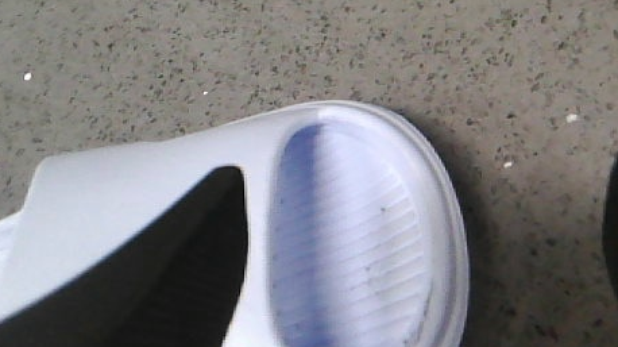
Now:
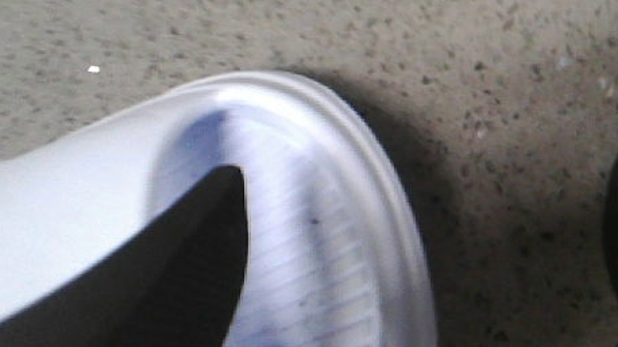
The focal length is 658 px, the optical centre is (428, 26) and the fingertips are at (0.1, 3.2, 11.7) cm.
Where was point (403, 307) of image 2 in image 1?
[448, 266]
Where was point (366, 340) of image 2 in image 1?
[417, 289]
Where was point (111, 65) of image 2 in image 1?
[220, 91]
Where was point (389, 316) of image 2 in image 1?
[436, 271]
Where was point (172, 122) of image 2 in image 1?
[287, 127]
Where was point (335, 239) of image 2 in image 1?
[397, 221]
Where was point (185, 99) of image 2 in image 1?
[295, 112]
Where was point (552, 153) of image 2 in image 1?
[559, 182]
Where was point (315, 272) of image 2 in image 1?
[379, 245]
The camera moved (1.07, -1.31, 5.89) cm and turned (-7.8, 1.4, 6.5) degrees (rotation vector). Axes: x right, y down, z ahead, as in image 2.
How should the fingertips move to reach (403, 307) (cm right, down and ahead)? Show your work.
In image 1: (448, 266)
Lens distortion: small
Without the rotation = (448, 266) rotated by (7.8, -1.4, -6.5) degrees = (452, 166)
Parallax in y = 166 - 307 = -141 px
Pixels from centre = 166 - 26 = 140 px
Depth = (focal length * move down - pixels from centre * move ahead) / parallax = (658 * (-1.31) - 140 * 5.89) / (-141) = (-861.98 - 824.6) / (-141) = -1686.58 / (-141) = 12.0 cm
Right of the camera = (x - centre x) * depth / focal length = (403 - 428) * 12.0 / 658 = -0.5 cm
Down from the camera = (y - centre y) * depth / focal length = (307 - 26) * 12.0 / 658 = 5.1 cm
From the fingertips = (right, down, depth) - fingertips = (-0.5, 5.1, 12.0) - (0.1, 3.2, 11.7) = (-0.6, 1.9, 0.3) cm
Between the fingers? no
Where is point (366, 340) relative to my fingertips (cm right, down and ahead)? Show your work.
In image 1: (417, 289)
Lens distortion: small
Without the rotation = (417, 289) rotated by (7.8, -1.4, -6.5) degrees = (425, 191)
Parallax in y = 191 - 340 = -149 px
Pixels from centre = 191 - 26 = 165 px
Depth = (focal length * move down - pixels from centre * move ahead) / parallax = (658 * (-1.31) - 165 * 5.89) / (-149) = (-861.98 - 971.85) / (-149) = -1833.83 / (-149) = 12.3 cm
Right of the camera = (x - centre x) * depth / focal length = (366 - 428) * 12.3 / 658 = -1.2 cm
Down from the camera = (y - centre y) * depth / focal length = (340 - 26) * 12.3 / 658 = 5.9 cm
From the fingertips = (right, down, depth) - fingertips = (-1.2, 5.9, 12.3) - (0.1, 3.2, 11.7) = (-1.3, 2.7, 0.6) cm
Between the fingers? no
